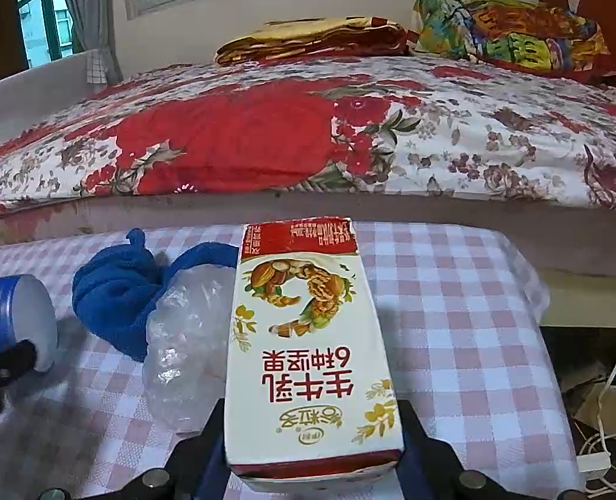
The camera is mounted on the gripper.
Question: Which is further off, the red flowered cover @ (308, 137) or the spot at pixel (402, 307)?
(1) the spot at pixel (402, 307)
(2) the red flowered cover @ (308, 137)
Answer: 2

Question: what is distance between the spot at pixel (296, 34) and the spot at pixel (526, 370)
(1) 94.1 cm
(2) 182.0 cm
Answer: 1

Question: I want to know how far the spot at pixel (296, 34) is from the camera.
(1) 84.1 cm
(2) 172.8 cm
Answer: 1

